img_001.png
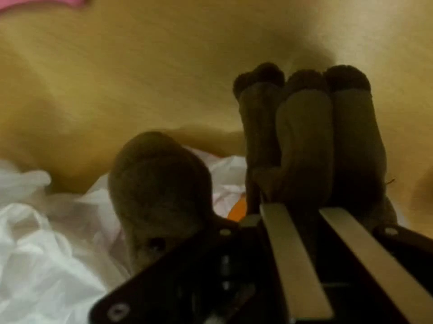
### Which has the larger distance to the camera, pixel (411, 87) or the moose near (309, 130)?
Looks like pixel (411, 87).

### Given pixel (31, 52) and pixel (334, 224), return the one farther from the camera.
Pixel (31, 52) is farther.

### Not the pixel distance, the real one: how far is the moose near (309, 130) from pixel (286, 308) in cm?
Just about 7.8 centimeters.

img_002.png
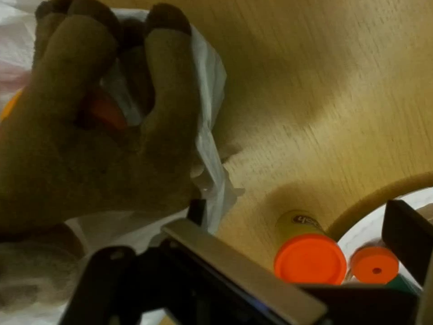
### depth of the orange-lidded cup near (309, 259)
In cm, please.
Around 23.3 centimeters.

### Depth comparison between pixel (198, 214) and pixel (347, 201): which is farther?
Farther: pixel (347, 201)

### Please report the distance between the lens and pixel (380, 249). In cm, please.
It's 27.4 centimeters away.

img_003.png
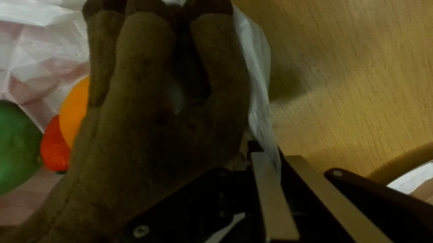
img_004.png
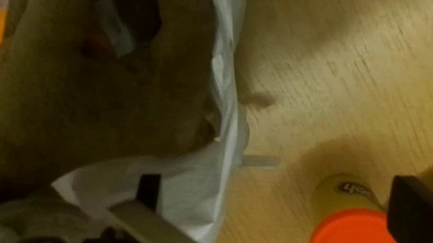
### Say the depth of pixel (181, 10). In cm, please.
About 17.8 centimeters from the camera.

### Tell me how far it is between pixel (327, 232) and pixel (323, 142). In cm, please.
About 5.8 centimeters apart.

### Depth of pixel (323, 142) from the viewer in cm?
That's 28.1 centimeters.

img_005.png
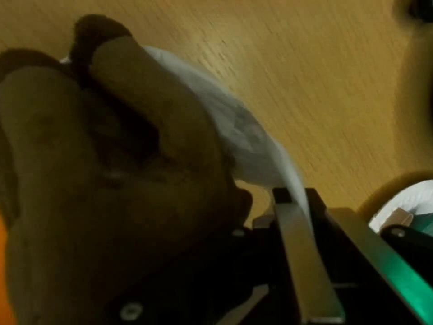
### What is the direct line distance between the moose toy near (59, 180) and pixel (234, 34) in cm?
15.9 centimeters

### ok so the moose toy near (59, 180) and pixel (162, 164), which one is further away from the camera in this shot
The more distant is pixel (162, 164).

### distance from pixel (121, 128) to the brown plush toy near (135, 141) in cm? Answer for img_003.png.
Roughly 0.9 centimeters in a straight line.

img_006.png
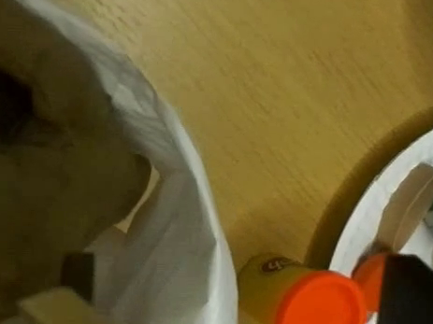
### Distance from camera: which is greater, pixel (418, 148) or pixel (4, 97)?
It's pixel (418, 148).

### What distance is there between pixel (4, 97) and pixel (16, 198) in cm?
I'd say 5.2 centimeters.

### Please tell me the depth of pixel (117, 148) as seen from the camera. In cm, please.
It's about 23.9 centimeters away.

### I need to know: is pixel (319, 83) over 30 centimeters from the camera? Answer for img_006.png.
Yes

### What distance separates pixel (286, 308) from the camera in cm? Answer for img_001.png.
7.4 centimeters.

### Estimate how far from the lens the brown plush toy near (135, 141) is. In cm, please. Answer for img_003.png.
Around 11.9 centimeters.

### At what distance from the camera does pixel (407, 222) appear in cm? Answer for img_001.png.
32.2 centimeters or so.

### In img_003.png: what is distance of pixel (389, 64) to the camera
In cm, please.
Estimated at 18.7 centimeters.

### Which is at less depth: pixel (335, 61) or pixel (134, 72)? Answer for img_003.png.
The nearer one is pixel (134, 72).

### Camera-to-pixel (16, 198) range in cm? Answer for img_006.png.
It's 20.3 centimeters away.

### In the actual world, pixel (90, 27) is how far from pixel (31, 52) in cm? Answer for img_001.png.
Roughly 5.3 centimeters in a straight line.

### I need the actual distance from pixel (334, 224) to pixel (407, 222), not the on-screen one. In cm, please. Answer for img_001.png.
Estimated: 25.6 centimeters.

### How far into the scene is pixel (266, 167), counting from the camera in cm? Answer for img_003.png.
About 11.8 centimeters from the camera.

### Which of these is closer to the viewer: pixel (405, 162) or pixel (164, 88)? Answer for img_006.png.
Pixel (164, 88) is in front.

